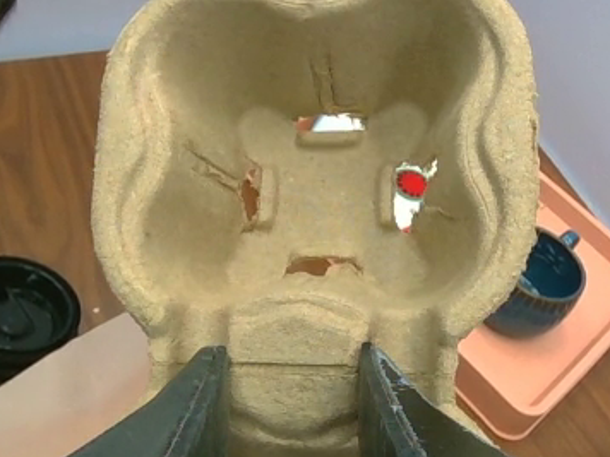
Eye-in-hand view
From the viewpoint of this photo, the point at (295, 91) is 19.2 cm away.
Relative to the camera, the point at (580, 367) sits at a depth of 53.6 cm.
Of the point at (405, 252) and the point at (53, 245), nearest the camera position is the point at (405, 252).
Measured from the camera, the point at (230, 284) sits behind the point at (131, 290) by 3.1 cm.
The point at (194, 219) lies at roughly 17.7 cm from the camera.
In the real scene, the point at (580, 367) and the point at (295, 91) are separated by 43.7 cm, point to point.
